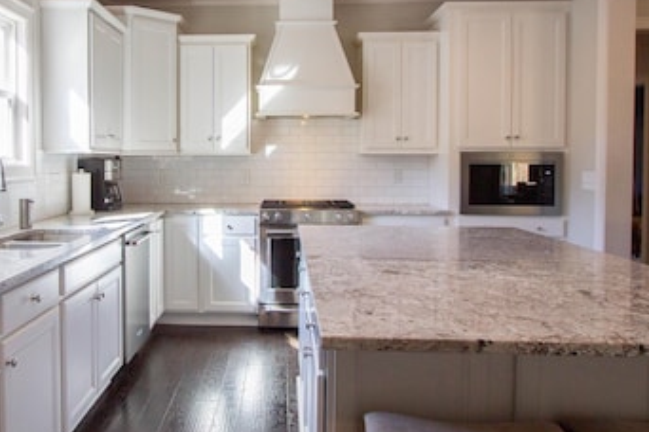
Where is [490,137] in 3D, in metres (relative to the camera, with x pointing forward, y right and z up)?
(4.22, 1.23, 0.62)

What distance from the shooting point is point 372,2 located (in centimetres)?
455

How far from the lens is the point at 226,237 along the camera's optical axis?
3.98 m

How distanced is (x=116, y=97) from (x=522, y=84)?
3065mm

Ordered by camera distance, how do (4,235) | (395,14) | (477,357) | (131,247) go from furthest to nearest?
(395,14)
(131,247)
(4,235)
(477,357)

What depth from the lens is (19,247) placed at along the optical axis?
2.34m

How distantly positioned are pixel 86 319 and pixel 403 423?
1748 millimetres

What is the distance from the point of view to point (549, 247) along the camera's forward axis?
236 centimetres

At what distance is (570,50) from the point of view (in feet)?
13.6

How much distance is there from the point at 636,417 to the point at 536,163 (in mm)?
3043

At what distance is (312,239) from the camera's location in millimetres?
2354

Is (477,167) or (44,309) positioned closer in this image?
(44,309)

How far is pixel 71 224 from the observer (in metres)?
2.98

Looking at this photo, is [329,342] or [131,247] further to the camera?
[131,247]

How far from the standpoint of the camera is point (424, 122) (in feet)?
14.5

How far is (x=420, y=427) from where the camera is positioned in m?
1.26

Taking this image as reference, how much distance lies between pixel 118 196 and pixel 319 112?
175cm

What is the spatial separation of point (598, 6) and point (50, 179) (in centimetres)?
387

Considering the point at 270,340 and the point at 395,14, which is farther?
the point at 395,14

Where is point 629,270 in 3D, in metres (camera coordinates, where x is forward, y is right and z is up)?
(1.91, 0.97, -0.17)

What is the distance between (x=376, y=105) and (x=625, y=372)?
10.5ft

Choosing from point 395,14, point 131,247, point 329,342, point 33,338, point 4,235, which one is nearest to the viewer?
point 329,342

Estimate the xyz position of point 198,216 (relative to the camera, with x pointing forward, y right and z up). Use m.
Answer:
(3.95, -1.00, 0.00)
